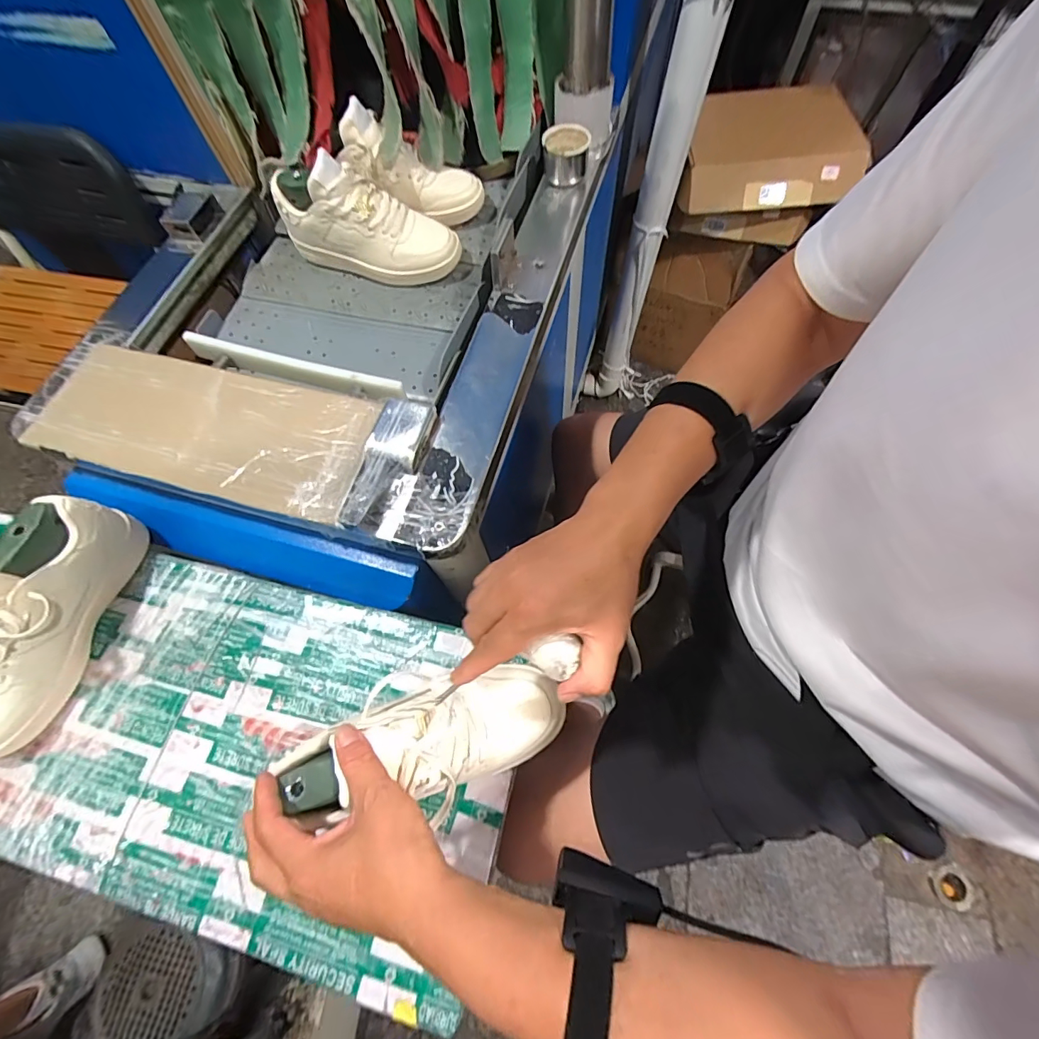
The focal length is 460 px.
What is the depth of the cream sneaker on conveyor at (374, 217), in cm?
65.7
